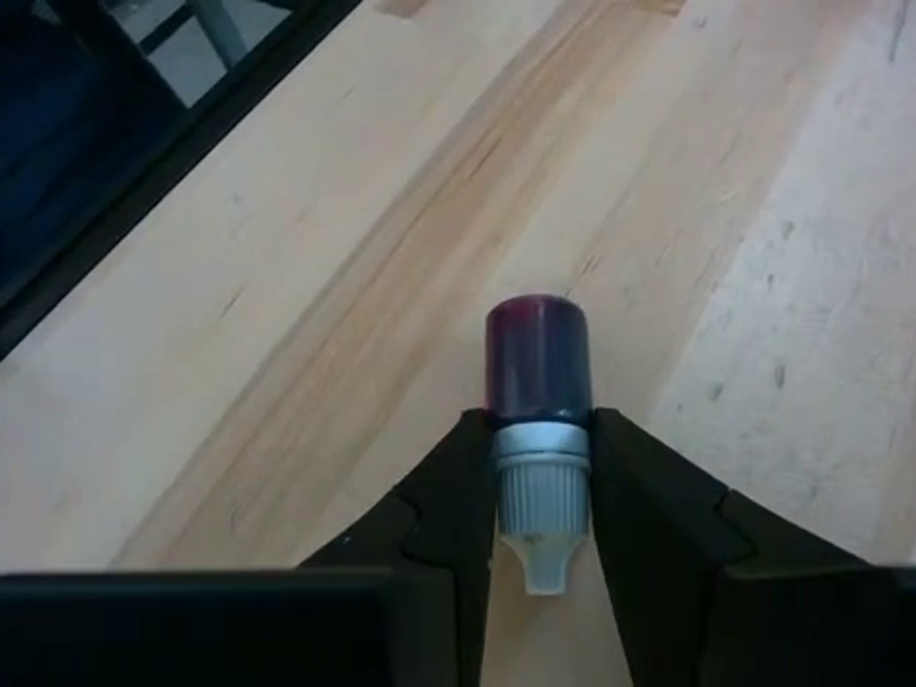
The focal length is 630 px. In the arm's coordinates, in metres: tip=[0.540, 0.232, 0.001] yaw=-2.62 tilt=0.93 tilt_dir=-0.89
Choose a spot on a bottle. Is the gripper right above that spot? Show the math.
Bottle: pixel (539, 413)
Going straight down, the gripper lands at: (553, 445)
Error right in the image ≈ -0.001 m
Error up in the image ≈ 0.002 m
Image right, in the arm's axes = (cos(yaw), sin(yaw)) = (cos(-2.62), sin(-2.62)) = (-0.867, -0.498)
Image up, in the arm's axes = (-sin(yaw), cos(yaw)) = (0.498, -0.867)
Move = error right × image right + error up × image up = -0.001 × (-0.867, -0.498) + 0.002 × (0.498, -0.867) = (0.002, -0.001) m
Target = tip + move = (0.540, 0.232) + (0.002, -0.001) = (0.542, 0.231) m
Length of the move = √(0.002² + (-0.001)²) = 0.002 m
Lined up (within 0.02 m)? 0.002 < 0.02, so yes
